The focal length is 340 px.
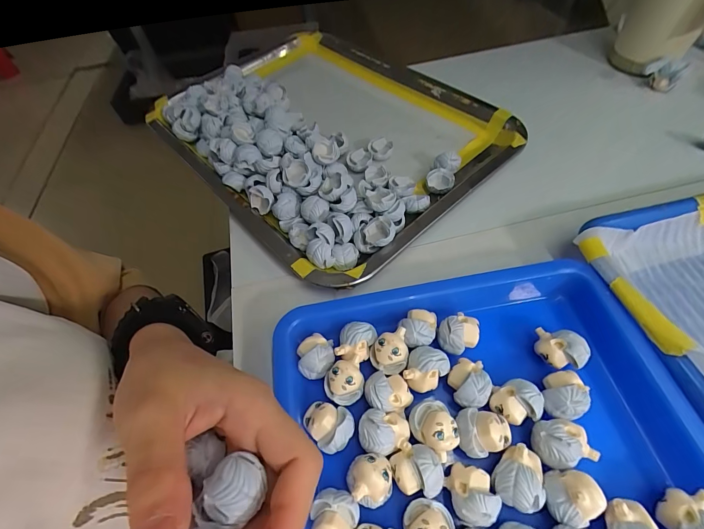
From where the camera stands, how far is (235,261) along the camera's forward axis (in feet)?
0.921

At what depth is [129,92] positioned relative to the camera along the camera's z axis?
143.5 centimetres

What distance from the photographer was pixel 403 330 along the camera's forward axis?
21.4 cm

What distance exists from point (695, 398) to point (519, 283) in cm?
10.3

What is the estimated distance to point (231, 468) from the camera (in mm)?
133

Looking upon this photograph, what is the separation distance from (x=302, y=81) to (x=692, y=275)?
474 millimetres

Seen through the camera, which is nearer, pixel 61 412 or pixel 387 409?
pixel 61 412

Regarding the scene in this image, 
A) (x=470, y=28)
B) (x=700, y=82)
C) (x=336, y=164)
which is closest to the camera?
(x=336, y=164)

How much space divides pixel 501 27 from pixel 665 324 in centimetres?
48.9

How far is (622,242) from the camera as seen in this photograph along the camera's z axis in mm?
248

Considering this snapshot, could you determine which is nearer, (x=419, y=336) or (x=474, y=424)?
(x=474, y=424)

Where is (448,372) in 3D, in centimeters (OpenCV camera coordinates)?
(5.8, 6.5, 20.4)

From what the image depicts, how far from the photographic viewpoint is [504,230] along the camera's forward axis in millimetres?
284

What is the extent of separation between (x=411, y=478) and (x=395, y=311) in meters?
0.094

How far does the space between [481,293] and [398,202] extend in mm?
91

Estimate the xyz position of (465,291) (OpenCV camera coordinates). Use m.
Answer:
(0.076, 0.018, 0.229)

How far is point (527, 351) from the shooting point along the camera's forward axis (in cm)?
22.2

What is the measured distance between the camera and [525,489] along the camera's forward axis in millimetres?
165

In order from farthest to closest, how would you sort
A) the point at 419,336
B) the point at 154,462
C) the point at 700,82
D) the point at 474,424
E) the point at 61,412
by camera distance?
1. the point at 700,82
2. the point at 419,336
3. the point at 474,424
4. the point at 61,412
5. the point at 154,462

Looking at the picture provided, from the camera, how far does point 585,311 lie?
22.4 cm

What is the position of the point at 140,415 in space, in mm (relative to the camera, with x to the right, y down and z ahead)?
(-84, 60, 135)

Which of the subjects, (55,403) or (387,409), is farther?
(387,409)

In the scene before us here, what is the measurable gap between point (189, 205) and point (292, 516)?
65.62 inches
